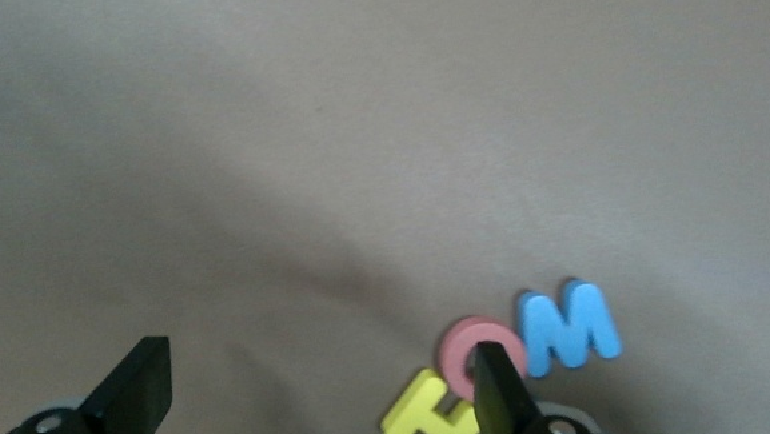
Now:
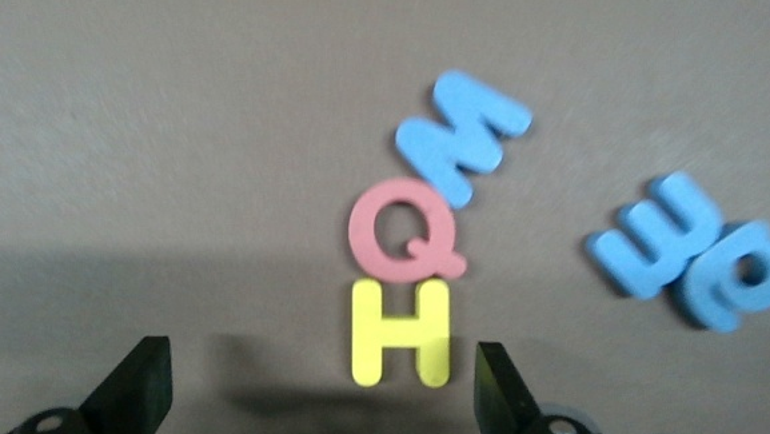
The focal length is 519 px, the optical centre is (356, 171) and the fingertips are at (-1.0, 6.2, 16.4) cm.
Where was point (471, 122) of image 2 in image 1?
[581, 326]
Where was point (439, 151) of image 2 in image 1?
[547, 331]
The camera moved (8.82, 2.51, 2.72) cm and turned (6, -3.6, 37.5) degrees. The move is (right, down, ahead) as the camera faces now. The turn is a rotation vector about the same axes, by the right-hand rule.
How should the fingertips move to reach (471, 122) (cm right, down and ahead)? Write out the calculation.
Match in image 1: (581, 326)
Lens distortion: small
Without the rotation = (581, 326) rotated by (-6, 3.6, -37.5) degrees = (693, 197)
Disparity in x = 693 − 471 = 222 px
Pixels from centre = 693 − 356 = 337 px
Depth = (focal length × move right − pixels from centre × move ahead) ÷ disparity = (519 × 8.82 − 337 × 2.72) ÷ 222 = (4577.58 − 916.64) ÷ 222 = 3660.94 ÷ 222 = 16.5 cm
Right of the camera = (x − centre x) × depth ÷ focal length = (471 − 356) × 16.5 ÷ 519 = 3.7 cm
Down from the camera = (y − centre y) × depth ÷ focal length = (122 − 171) × 16.5 ÷ 519 = -1.6 cm
From the fingertips = (right, down, depth) − fingertips = (3.7, -1.6, 16.5) − (-1.0, 6.2, 16.4) = (4.7, -7.8, 0.1) cm
Is that point where the fingertips would close? no
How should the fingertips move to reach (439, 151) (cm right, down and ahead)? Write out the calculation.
Match in image 1: (547, 331)
Lens distortion: small
Without the rotation = (547, 331) rotated by (-6, 3.6, -37.5) degrees = (668, 223)
Disparity in x = 668 − 439 = 229 px
Pixels from centre = 668 − 356 = 312 px
Depth = (focal length × move right − pixels from centre × move ahead) ÷ disparity = (519 × 8.82 − 312 × 2.72) ÷ 229 = (4577.58 − 848.64) ÷ 229 = 3728.94 ÷ 229 = 16.3 cm
Right of the camera = (x − centre x) × depth ÷ focal length = (439 − 356) × 16.3 ÷ 519 = 2.6 cm
Down from the camera = (y − centre y) × depth ÷ focal length = (151 − 171) × 16.3 ÷ 519 = -0.6 cm
From the fingertips = (right, down, depth) − fingertips = (2.6, -0.6, 16.3) − (-1.0, 6.2, 16.4) = (3.6, -6.8, -0.1) cm
Is that point where the fingertips would close? no
